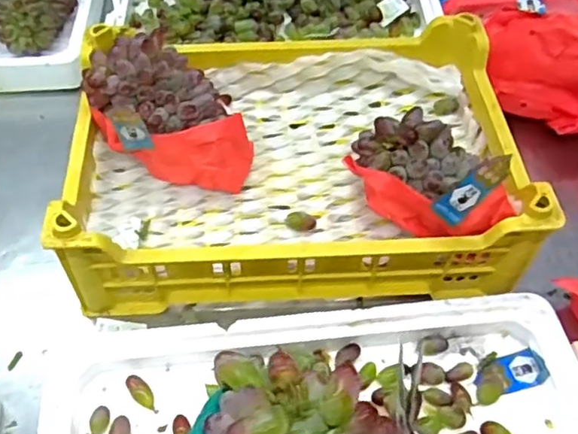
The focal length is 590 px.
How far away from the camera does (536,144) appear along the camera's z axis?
826 mm

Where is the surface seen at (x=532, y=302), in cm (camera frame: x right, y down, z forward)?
(23.4, 8.3, 58.5)

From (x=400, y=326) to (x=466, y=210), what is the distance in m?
0.125

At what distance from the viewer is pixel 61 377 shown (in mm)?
530

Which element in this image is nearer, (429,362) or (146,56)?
(429,362)

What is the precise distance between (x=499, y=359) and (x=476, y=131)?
273mm

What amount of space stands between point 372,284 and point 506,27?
0.430m

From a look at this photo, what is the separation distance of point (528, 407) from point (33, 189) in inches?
23.27

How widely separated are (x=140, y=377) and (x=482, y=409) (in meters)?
0.317

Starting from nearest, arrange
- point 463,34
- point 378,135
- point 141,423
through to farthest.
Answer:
point 141,423
point 378,135
point 463,34

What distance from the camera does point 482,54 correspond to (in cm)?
71.0

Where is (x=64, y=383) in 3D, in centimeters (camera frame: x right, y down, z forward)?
(-20.2, 15.0, 52.5)

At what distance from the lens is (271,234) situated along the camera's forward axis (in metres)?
0.620

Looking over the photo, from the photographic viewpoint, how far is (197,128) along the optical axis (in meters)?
0.609

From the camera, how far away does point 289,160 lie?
693 millimetres

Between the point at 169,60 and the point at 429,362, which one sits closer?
the point at 429,362

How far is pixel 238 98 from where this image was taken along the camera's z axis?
2.471 feet

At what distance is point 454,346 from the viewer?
59.4 cm

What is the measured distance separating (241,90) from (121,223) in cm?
24.1

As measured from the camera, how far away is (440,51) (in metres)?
0.752

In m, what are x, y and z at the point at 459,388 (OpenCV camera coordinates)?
(0.158, 0.159, 0.559)

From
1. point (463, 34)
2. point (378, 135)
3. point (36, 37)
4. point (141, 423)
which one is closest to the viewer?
point (141, 423)
